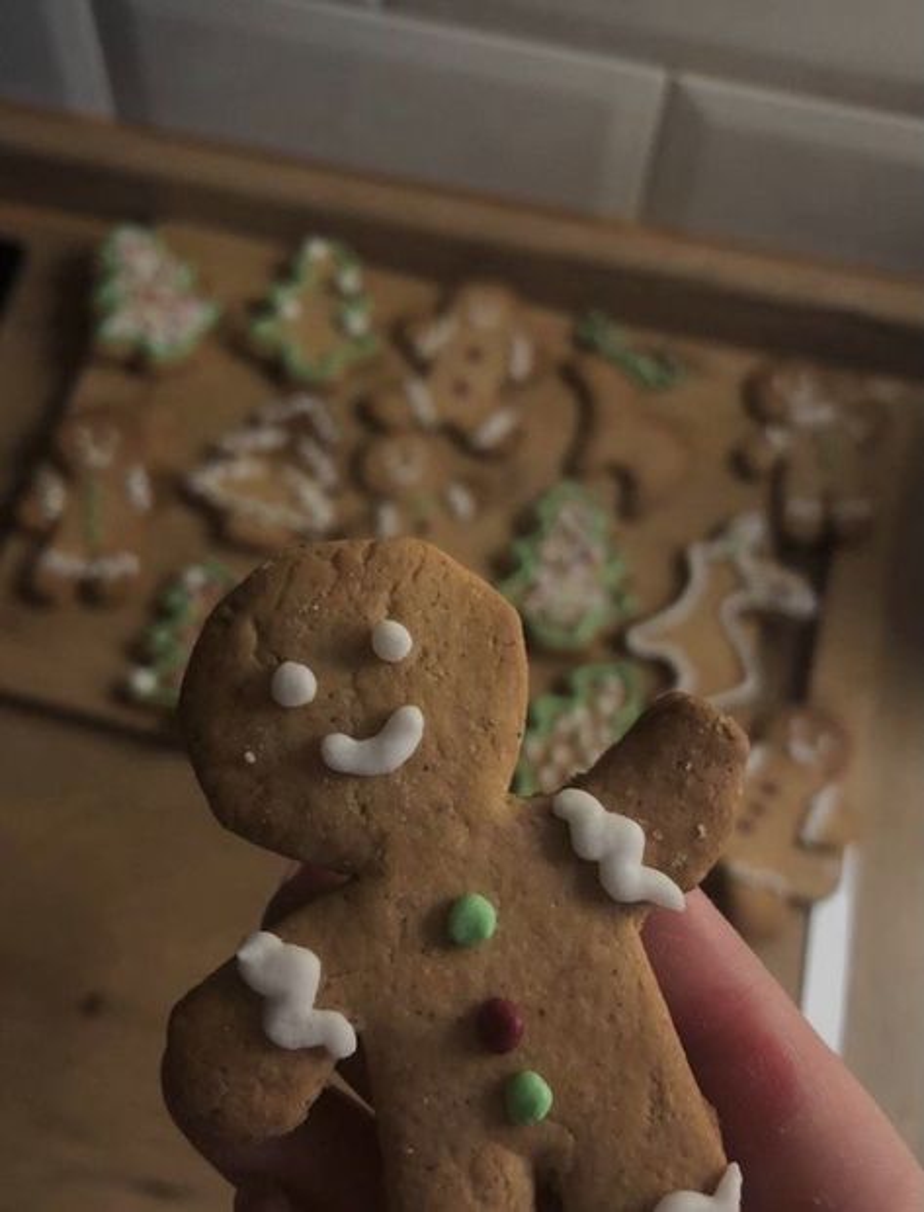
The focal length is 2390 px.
> How big is the decorated cookie at pixel [788, 820] along its longest side, in centimetres?
8.5
> camera to the christmas tree cookie at pixel [569, 571] distance pls
[centimetres]
91.8
